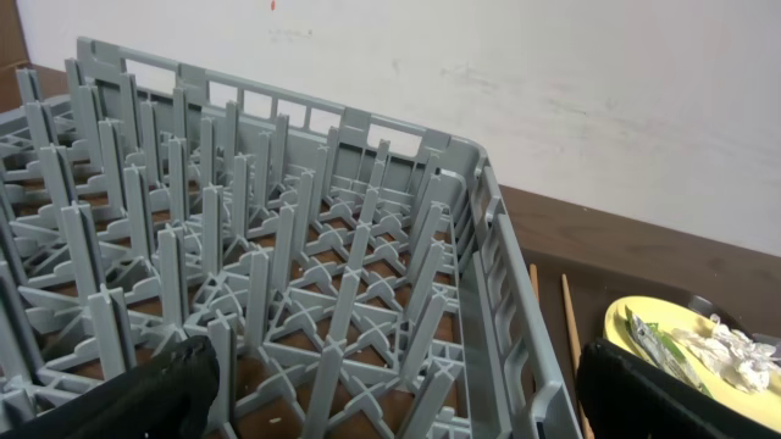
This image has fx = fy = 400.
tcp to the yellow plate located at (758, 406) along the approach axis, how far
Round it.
17cm in the pointing direction.

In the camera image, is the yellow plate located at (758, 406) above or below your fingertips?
The yellow plate located at (758, 406) appears below the fingertips in the camera image.

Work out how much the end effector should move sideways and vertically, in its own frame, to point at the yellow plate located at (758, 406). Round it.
To line the gripper up with the yellow plate located at (758, 406) in its own frame, it should move 32cm right and 23cm down.

